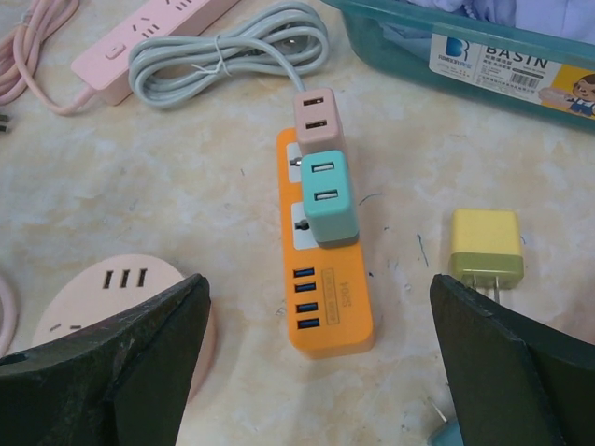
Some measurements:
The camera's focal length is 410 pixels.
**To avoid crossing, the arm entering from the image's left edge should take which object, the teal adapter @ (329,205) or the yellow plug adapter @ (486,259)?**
the teal adapter

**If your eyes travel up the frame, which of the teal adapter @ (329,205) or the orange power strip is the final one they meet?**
the teal adapter

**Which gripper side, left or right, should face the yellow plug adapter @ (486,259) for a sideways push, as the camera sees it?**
right

